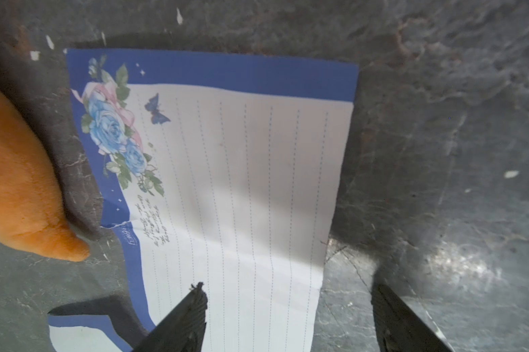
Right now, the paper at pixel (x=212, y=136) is seven centimetres from the gripper tips.
